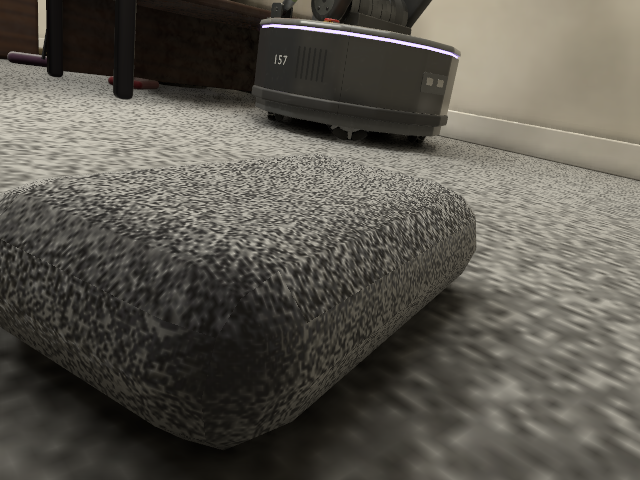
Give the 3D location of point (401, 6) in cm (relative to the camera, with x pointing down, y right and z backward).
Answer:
(-60.1, 21.0, -131.8)

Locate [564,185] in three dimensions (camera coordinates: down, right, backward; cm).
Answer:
(-11.1, 49.9, -104.5)

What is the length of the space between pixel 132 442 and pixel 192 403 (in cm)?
5.0

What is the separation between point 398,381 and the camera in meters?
0.260

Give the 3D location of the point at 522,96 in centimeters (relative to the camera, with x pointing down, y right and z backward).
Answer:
(-43.3, 61.1, -154.4)

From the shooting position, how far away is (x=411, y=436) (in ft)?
0.724

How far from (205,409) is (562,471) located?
0.502ft

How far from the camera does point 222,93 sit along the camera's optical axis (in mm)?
2161

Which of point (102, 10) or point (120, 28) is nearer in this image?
point (120, 28)

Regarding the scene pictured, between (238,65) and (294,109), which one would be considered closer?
(294,109)

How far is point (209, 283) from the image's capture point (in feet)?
0.548

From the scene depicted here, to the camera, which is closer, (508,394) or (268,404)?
(268,404)

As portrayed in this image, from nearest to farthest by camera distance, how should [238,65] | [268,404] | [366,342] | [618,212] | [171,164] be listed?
[268,404]
[366,342]
[171,164]
[618,212]
[238,65]

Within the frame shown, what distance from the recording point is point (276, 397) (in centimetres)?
16.9

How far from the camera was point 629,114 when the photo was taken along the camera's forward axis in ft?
4.423

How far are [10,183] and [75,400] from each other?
1.164 feet

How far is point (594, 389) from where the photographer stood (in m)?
0.282

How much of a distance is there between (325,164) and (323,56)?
82.5cm

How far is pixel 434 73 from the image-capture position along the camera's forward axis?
1.177 meters

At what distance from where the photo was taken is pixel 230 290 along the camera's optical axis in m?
0.165

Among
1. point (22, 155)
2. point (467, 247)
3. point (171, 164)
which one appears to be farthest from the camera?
point (171, 164)

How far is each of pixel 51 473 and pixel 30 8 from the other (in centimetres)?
247.0

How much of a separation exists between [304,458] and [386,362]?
9.0cm
